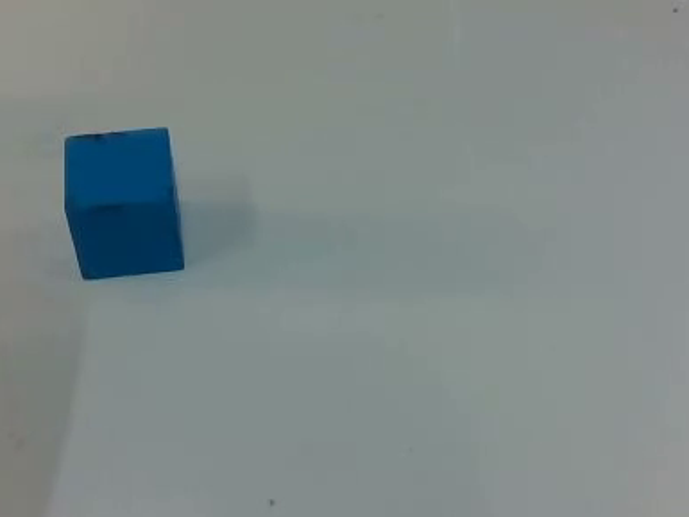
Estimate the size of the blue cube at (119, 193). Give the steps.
Physical size ≈ 6.7 cm
Endpoints: (113, 133), (129, 274)
Apparent size = √((129 - 113)² + (274 - 133)²) = 142 px
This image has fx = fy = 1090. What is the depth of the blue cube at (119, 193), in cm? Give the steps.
Distance from the camera = focal length · physical size / apparent size = 1090 · 6.7 / 142 = 51.4 cm
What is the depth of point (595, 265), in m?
0.524
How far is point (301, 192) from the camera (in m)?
0.564
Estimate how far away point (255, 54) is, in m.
0.641
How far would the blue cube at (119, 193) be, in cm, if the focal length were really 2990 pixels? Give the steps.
Distance from the camera = focal length · physical size / apparent size = 2990 · 6.7 / 142 = 141.1 cm
